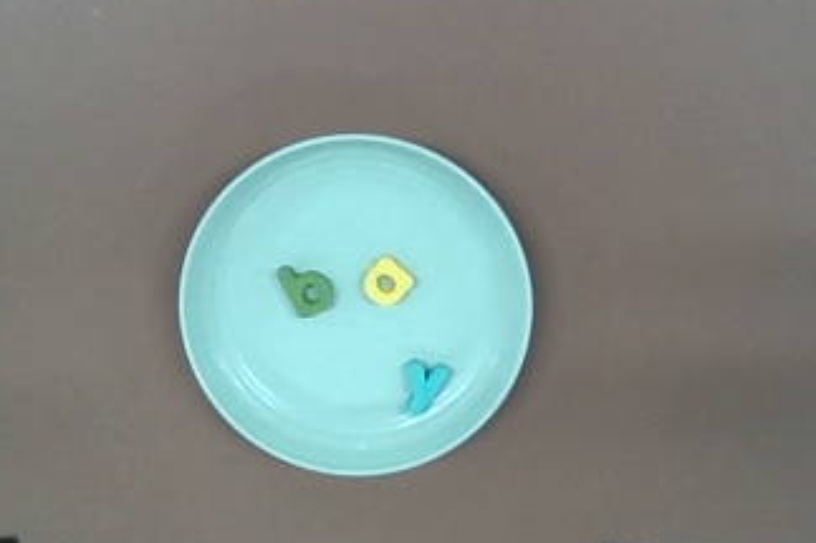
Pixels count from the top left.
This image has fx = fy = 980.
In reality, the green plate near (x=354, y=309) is 0.200 meters wide.
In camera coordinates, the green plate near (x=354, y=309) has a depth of 0.569 meters.
